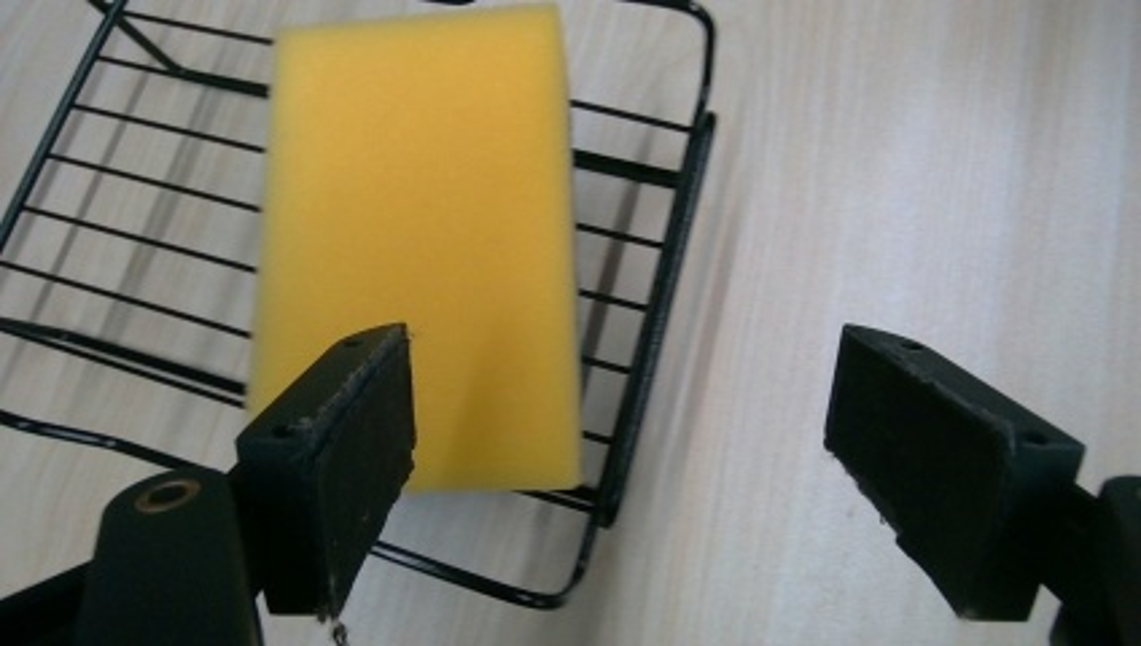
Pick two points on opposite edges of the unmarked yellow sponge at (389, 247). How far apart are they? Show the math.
Real size ≈ 6.7 cm
Endpoints: (265, 247), (571, 247)
Apparent size = 571 − 265 = 306 px
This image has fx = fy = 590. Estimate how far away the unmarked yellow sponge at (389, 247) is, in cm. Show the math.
Depth = focal length × real size ÷ apparent size = 590 × 6.7 ÷ 306 = 12.9 cm
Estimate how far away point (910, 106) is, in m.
0.193
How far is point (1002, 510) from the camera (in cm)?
6.5
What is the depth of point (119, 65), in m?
0.220
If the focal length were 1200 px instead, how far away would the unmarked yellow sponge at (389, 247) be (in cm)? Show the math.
Depth = focal length × real size ÷ apparent size = 1200 × 6.7 ÷ 306 = 26.3 cm
